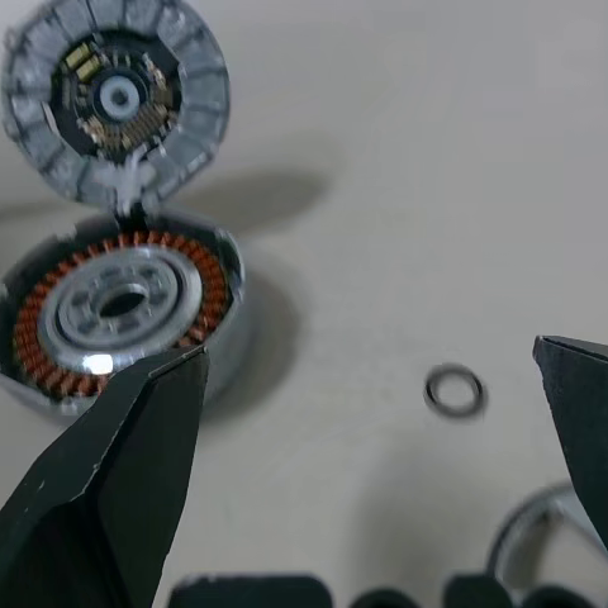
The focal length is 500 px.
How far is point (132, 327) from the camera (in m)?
0.17
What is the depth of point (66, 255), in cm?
20.7
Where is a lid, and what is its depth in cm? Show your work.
Pixel: (115, 88)
Edges: (4, 107), (228, 107)
Span in the image = 228 − 4 = 224 px
Physical span ≈ 8.2 cm
Distance from the camera = focal length × physical span / span in the image = 500 × 8.2 / 224 = 18.3 cm
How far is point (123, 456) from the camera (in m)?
0.07
